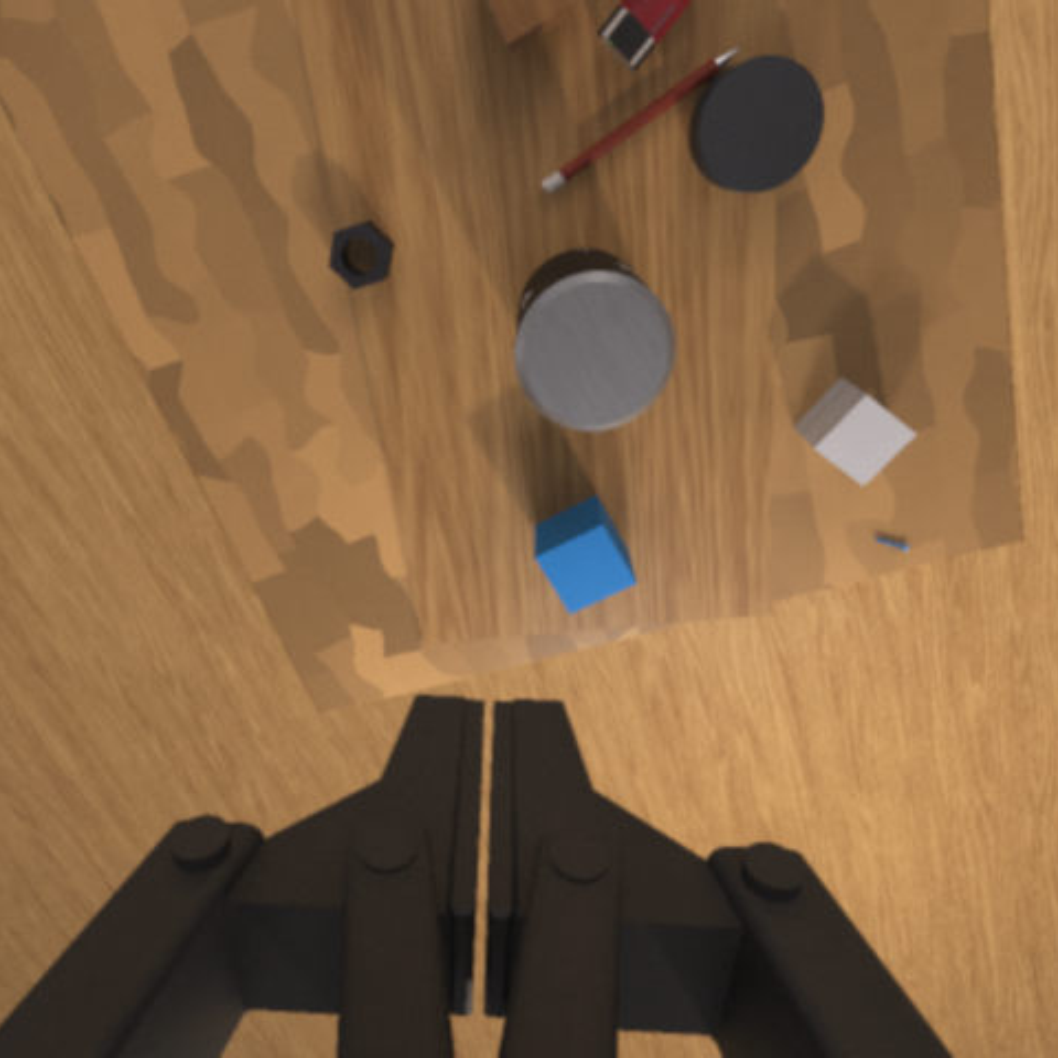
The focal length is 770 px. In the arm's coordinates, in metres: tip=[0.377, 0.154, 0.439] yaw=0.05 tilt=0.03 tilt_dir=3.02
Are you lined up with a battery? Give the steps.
Battery: pixel (638, 29)
Spot straight below the gripper: (522, 275)
Offset right in the picture ≈ 0.051 m
Offset up in the picture ≈ 0.117 m
Picture right, in the arm's axes = (cos(yaw), sin(yaw)) = (cos(0.05), sin(0.05)) = (0.999, 0.050)
Picture up, in the arm's axes = (-sin(yaw), cos(yaw)) = (-0.050, 0.999)
Move = offset right × picture right + offset up × picture up = 0.051 × (0.999, 0.050) + 0.117 × (-0.050, 0.999) = (0.045, 0.119) m
New position = tip + move = (0.377, 0.154) + (0.045, 0.119) = (0.422, 0.273) m
Distance to move = √(0.045² + 0.119²) = 0.127 m
Lined up (within 0.02 m)? 0.127 ≥ 0.02, so no
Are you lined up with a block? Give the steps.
Block: pixel (583, 554)
Spot straight below the gripper: (522, 275)
Offset right in the picture ≈ 0.044 m
Offset up in the picture ≈ -0.155 m
Picture right, in the arm's axes = (cos(yaw), sin(yaw)) = (cos(0.05), sin(0.05)) = (0.999, 0.050)
Picture up, in the arm's axes = (-sin(yaw), cos(yaw)) = (-0.050, 0.999)
Move = offset right × picture right + offset up × picture up = 0.044 × (0.999, 0.050) + (-0.155) × (-0.050, 0.999) = (0.052, -0.153) m
New position = tip + move = (0.377, 0.154) + (0.052, -0.153) = (0.429, 0.001) m
Distance to move = √(0.052² + (-0.153)²) = 0.162 m
Lined up (within 0.02 m)? 0.162 ≥ 0.02, so no
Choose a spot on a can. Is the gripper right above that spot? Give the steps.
Can: pixel (591, 340)
Spot straight below the gripper: (522, 275)
Offset right in the picture ≈ 0.033 m
Offset up in the picture ≈ -0.014 m
Picture right, in the arm's axes = (cos(yaw), sin(yaw)) = (cos(0.05), sin(0.05)) = (0.999, 0.050)
Picture up, in the arm's axes = (-sin(yaw), cos(yaw)) = (-0.050, 0.999)
Move = offset right × picture right + offset up × picture up = 0.033 × (0.999, 0.050) + (-0.014) × (-0.050, 0.999) = (0.034, -0.012) m
New position = tip + move = (0.377, 0.154) + (0.034, -0.012) = (0.411, 0.142) m
Distance to move = √(0.034² + (-0.012)²) = 0.036 m
Lined up (within 0.02 m)? 0.036 ≥ 0.02, so no
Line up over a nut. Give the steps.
Nut: pixel (342, 254)
Spot straight below the gripper: (522, 275)
Offset right in the picture ≈ -0.101 m
Offset up in the picture ≈ 0.010 m
Picture right, in the arm's axes = (cos(yaw), sin(yaw)) = (cos(0.05), sin(0.05)) = (0.999, 0.050)
Picture up, in the arm's axes = (-sin(yaw), cos(yaw)) = (-0.050, 0.999)
Move = offset right × picture right + offset up × picture up = -0.101 × (0.999, 0.050) + 0.010 × (-0.050, 0.999) = (-0.101, 0.005) m
New position = tip + move = (0.377, 0.154) + (-0.101, 0.005) = (0.276, 0.159) m
Distance to move = √((-0.101)² + 0.005²) = 0.101 m
Already lined up (within 0.02 m)? 0.101 ≥ 0.02, so no
